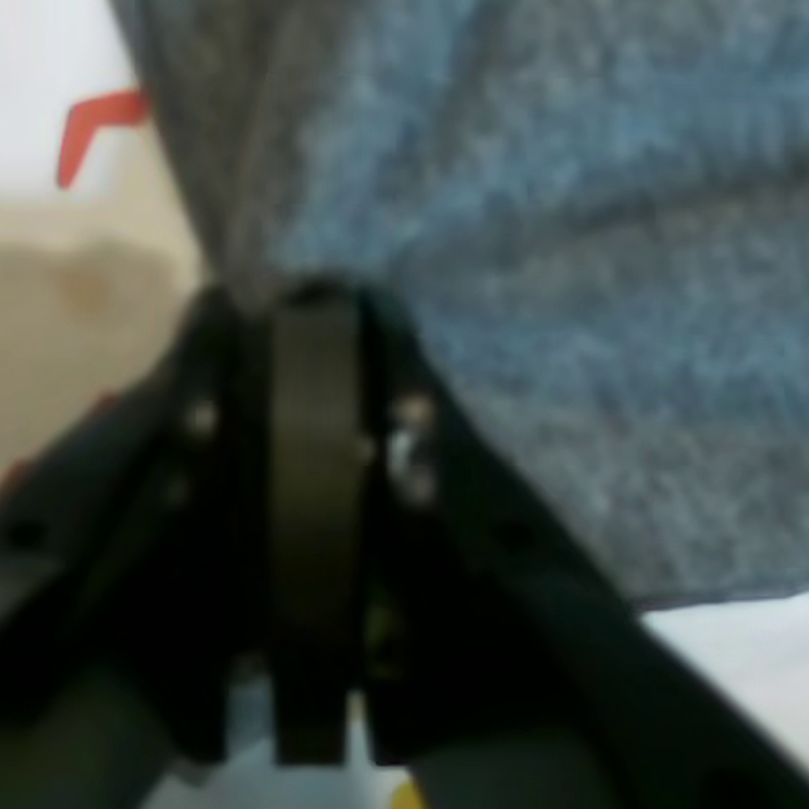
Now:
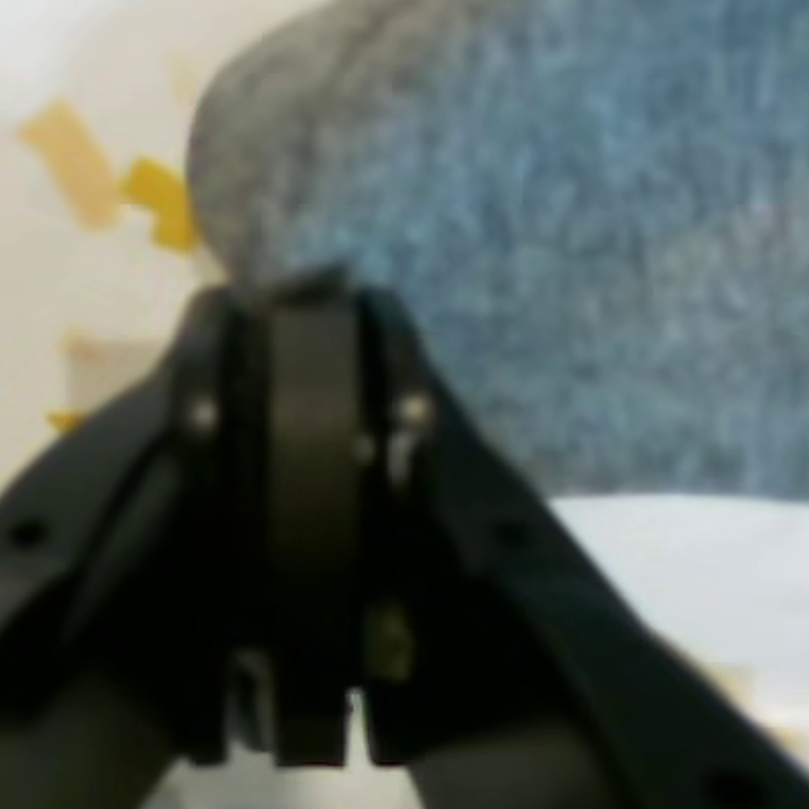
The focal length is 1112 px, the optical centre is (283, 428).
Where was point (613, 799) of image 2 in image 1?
on the gripper
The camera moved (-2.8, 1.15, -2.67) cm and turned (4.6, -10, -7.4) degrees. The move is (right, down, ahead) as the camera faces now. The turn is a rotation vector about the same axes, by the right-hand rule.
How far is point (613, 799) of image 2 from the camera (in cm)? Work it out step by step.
Same point in image 1: it moves with the camera, so can't triangulate
Depth by eye ≈ 6.5 cm
